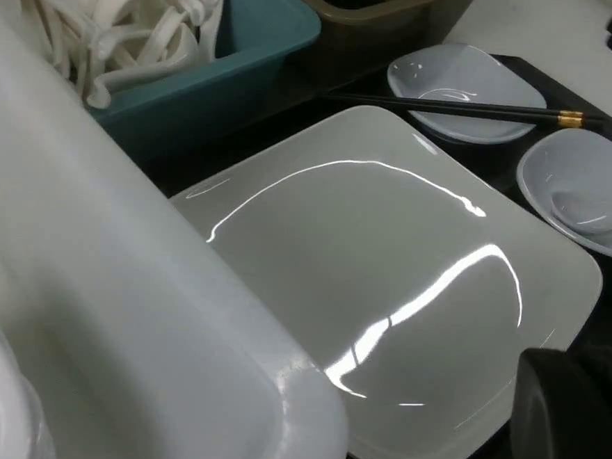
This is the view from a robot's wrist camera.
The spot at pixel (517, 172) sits 0.483 metres from the camera.
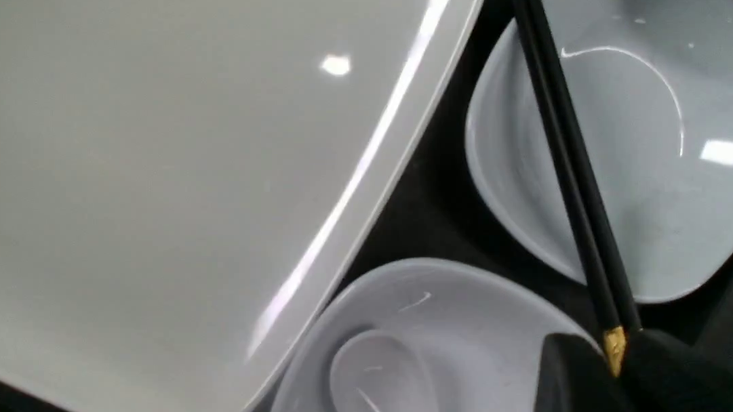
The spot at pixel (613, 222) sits 0.249 metres from the camera.
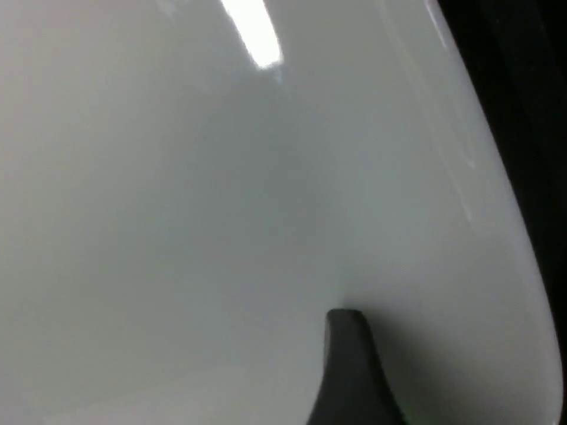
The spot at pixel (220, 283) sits 0.136 metres from the camera.
